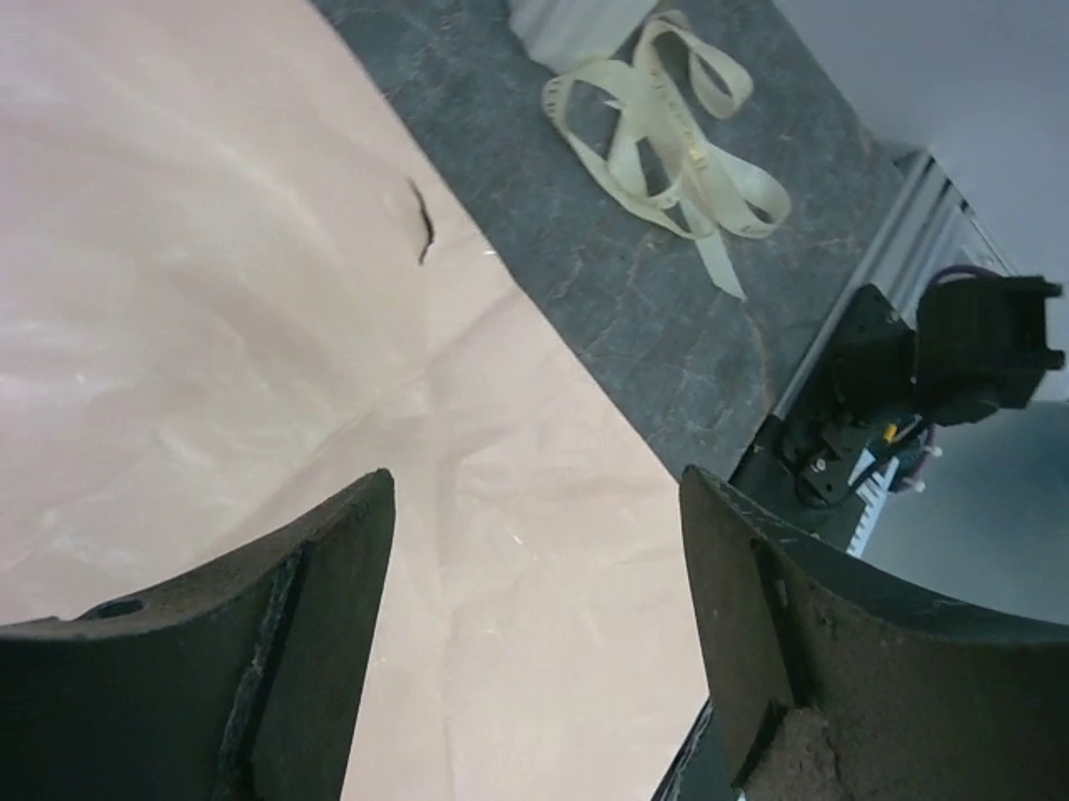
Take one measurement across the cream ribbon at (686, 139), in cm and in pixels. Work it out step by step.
Physical size ≈ 18.9 cm
Edges: (596, 60), (780, 222)
Size in pixels = √((780 - 596)² + (222 - 60)²) = 245 px
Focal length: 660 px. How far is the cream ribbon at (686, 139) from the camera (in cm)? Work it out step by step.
Depth = focal length × physical size / size in pixels = 660 × 18.9 / 245 = 50.9 cm
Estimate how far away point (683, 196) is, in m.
0.47
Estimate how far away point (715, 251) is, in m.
0.49
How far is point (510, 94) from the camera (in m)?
0.43
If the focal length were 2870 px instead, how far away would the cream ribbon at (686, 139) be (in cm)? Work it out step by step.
Depth = focal length × physical size / size in pixels = 2870 × 18.9 / 245 = 221.4 cm
